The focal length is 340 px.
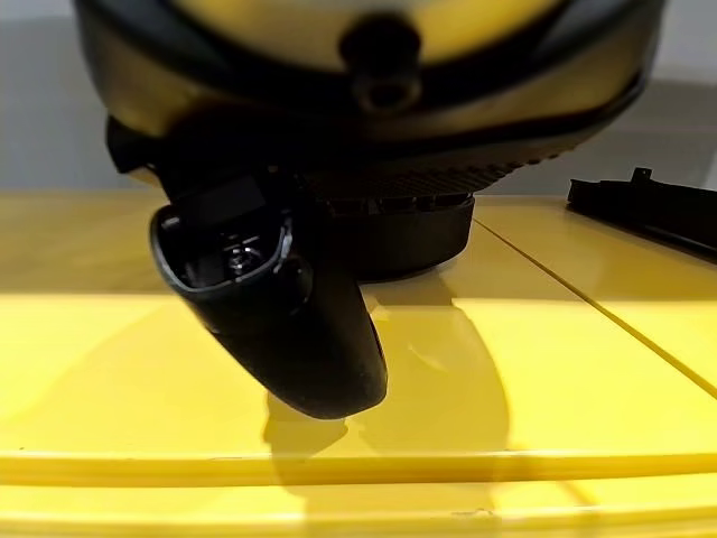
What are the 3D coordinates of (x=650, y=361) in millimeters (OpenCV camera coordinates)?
(108, 29, 125)

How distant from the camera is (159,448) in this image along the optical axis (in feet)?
0.30

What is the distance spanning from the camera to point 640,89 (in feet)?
0.18

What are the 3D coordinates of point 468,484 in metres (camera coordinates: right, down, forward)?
(0.028, 0.052, 0.087)

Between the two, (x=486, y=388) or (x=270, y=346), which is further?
(x=486, y=388)

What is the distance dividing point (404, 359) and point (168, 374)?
8.4 cm

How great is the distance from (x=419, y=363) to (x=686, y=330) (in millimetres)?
122

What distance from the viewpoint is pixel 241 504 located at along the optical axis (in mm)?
79

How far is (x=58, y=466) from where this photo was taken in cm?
8.6

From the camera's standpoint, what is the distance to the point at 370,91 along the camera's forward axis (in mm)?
48

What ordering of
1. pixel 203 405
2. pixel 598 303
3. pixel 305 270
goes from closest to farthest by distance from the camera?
pixel 305 270, pixel 203 405, pixel 598 303

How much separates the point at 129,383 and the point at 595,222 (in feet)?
1.31

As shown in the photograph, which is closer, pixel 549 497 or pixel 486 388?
pixel 549 497

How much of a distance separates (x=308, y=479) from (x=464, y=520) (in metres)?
0.04

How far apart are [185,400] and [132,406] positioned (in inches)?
0.61

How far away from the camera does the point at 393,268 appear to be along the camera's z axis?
183mm

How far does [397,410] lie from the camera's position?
0.10 meters

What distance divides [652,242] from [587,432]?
0.26 metres

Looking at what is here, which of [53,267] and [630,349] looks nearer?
[630,349]

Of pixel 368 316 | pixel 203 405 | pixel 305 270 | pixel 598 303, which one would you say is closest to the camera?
pixel 305 270

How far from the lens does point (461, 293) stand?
0.17 metres

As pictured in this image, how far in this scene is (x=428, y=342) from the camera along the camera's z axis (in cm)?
13.2

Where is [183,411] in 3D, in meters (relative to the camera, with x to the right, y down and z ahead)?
(-0.053, 0.040, 0.102)
